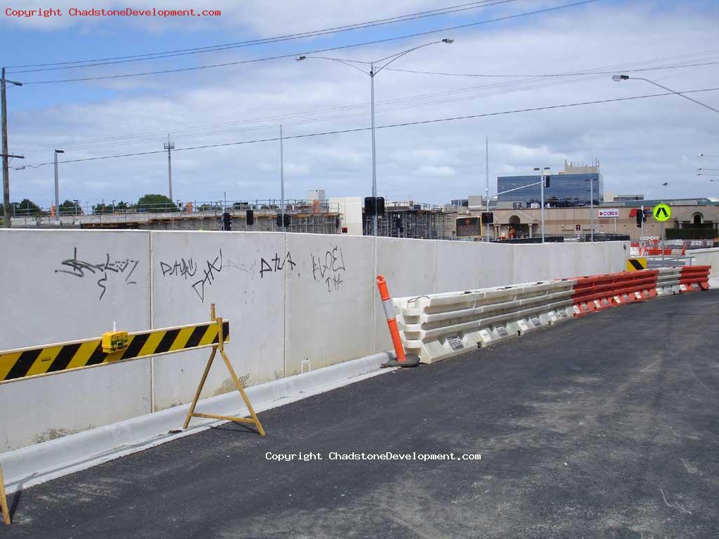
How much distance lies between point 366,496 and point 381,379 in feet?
14.8

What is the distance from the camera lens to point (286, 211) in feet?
217

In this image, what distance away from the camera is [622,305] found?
68.8ft

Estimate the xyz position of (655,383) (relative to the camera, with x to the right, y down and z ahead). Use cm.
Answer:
(388, 150, 955)

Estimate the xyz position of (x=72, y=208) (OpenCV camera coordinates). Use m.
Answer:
(-25.91, -5.47, 65.63)

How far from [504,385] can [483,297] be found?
342 cm

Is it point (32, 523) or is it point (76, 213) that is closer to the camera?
point (32, 523)

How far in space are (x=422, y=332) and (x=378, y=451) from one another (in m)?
4.59

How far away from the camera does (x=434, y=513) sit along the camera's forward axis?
513 centimetres

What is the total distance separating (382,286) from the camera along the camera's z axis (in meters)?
10.7

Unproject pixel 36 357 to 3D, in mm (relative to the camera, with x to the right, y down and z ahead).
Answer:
(-2424, 661, 5457)

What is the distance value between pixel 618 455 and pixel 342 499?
2619 mm

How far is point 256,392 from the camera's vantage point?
8.43 metres

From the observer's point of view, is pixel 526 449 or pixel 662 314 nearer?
pixel 526 449

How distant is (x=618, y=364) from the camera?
36.1 ft

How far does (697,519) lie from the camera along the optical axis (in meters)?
5.00

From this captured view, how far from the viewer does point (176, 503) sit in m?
5.32

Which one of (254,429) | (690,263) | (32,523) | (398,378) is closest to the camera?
(32,523)

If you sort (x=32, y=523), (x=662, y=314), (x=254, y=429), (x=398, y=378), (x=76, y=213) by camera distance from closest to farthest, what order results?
(x=32, y=523), (x=254, y=429), (x=398, y=378), (x=662, y=314), (x=76, y=213)

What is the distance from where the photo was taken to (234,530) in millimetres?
4839

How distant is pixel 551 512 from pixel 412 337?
611 cm

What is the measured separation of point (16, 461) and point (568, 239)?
64467 millimetres

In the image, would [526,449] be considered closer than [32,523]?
No
